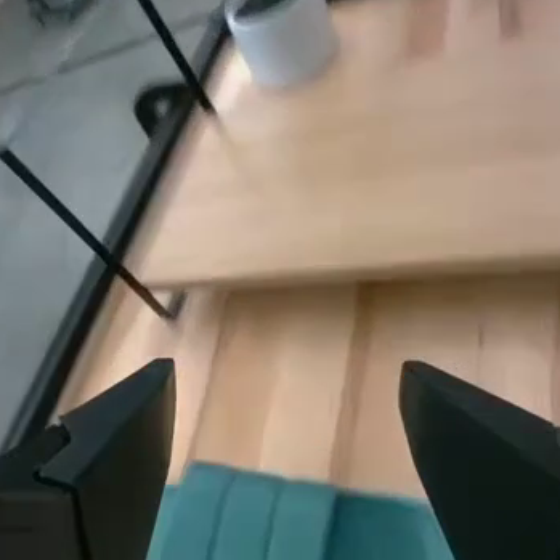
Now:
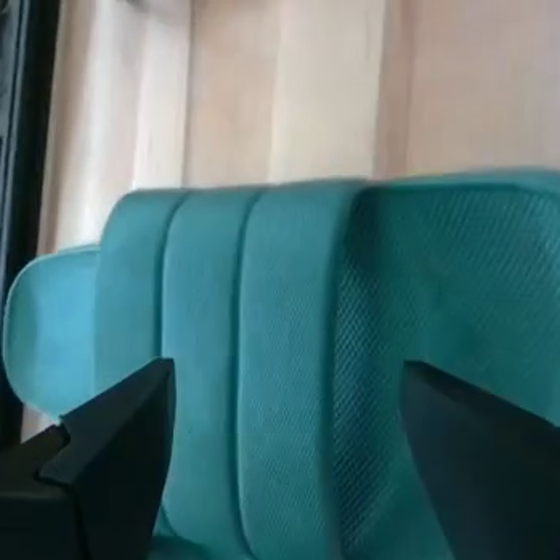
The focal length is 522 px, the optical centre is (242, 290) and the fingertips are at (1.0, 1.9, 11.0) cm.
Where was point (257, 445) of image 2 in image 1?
out of view
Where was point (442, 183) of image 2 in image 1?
[377, 497]
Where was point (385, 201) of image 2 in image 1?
[348, 501]
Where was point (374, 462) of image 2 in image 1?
out of view
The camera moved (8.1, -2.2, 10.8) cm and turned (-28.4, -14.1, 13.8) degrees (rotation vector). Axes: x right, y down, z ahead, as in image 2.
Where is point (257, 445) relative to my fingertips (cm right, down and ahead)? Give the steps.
Match in image 1: out of view, so can't triangulate
Depth ~ 11.9 cm
Right of the camera = (x - centre x) * depth / focal length = (257 - 242) * 11.9 / 522 = 0.3 cm
Down from the camera = (y - centre y) * depth / focal length = (445 - 290) * 11.9 / 522 = 3.5 cm
Offset = (right, down, depth) - fingertips = (0.3, 3.5, 11.9) - (1.0, 1.9, 11.0) = (-0.7, 1.6, 0.9) cm
Is that point where the fingertips would close? no
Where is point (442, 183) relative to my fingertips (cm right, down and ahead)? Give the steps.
Match in image 1: (377, 497)
Lens distortion: small
Corrected for the turn = (377, 497) rotated by (28.4, 14.1, -13.8) degrees = (533, 180)
Shift in x = 533 - 442 = 91 px
Pixels from centre = 533 - 242 = 291 px
Depth = (focal length * move right - pixels from centre * move ahead) / shift = (522 * 8.1 - 291 * 10.8) / 91 = (4228.2 - 3142.8) / 91 = 1085.4 / 91 = 11.9 cm
Right of the camera = (x - centre x) * depth / focal length = (442 - 242) * 11.9 / 522 = 4.6 cm
Down from the camera = (y - centre y) * depth / focal length = (183 - 290) * 11.9 / 522 = -2.4 cm
Offset = (right, down, depth) - fingertips = (4.6, -2.4, 11.9) - (1.0, 1.9, 11.0) = (3.6, -4.3, 0.9) cm
Is that point where the fingertips would close? no
